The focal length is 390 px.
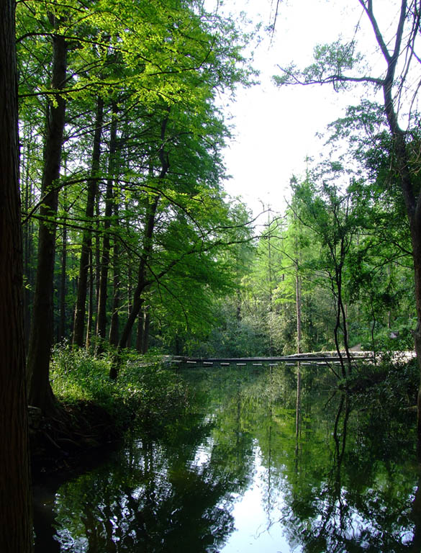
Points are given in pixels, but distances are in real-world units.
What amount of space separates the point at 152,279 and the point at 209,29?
562cm

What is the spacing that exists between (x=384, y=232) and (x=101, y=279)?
926cm

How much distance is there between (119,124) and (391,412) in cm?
1131

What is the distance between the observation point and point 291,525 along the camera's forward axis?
4734 millimetres

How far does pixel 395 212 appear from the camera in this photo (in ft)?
39.6

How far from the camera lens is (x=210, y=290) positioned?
461 inches

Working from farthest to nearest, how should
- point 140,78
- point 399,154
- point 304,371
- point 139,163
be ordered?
point 304,371 > point 139,163 > point 399,154 > point 140,78

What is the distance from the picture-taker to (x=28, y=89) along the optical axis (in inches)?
275

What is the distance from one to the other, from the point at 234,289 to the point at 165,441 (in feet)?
14.8

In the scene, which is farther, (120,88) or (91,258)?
(91,258)

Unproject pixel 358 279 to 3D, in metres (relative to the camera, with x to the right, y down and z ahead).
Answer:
(5.06, 0.09, 13.30)

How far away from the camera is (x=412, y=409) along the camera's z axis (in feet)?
36.1

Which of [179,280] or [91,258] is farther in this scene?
[91,258]

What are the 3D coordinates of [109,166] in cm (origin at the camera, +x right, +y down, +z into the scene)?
(-267, -291, 1027)

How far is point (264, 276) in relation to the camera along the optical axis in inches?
1528

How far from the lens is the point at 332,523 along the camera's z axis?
186 inches

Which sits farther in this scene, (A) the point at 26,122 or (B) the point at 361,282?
(B) the point at 361,282

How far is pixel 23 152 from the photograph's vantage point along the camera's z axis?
29.3 feet

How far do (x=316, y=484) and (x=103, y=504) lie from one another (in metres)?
3.09

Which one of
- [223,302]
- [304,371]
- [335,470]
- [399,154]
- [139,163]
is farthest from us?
[223,302]

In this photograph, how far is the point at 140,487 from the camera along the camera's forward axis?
566 centimetres

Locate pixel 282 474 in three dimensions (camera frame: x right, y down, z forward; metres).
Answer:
(1.15, 3.18, 6.21)

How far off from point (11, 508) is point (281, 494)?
4.64 meters
